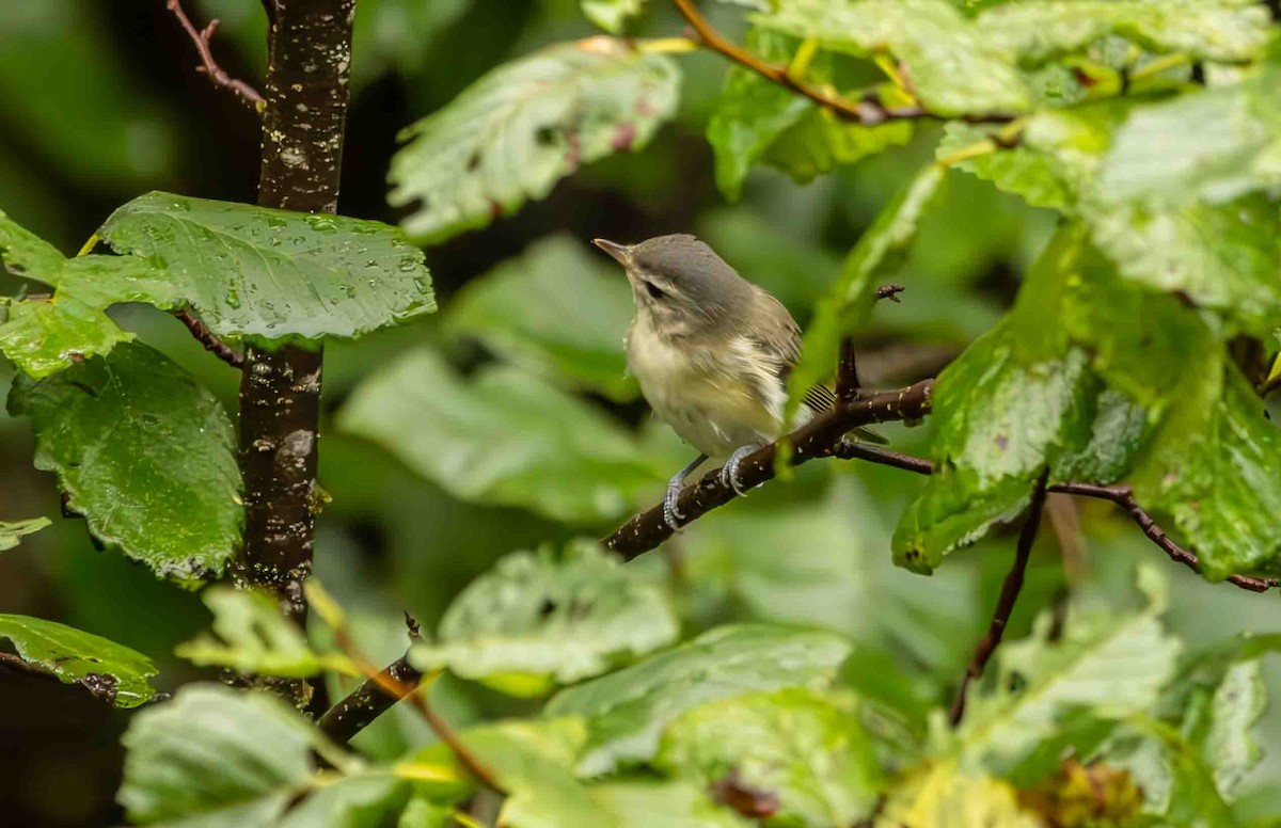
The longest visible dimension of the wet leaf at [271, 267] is 4.1 in.
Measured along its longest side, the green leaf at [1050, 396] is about 3.7 in.
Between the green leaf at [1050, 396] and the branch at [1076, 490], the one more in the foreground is the green leaf.
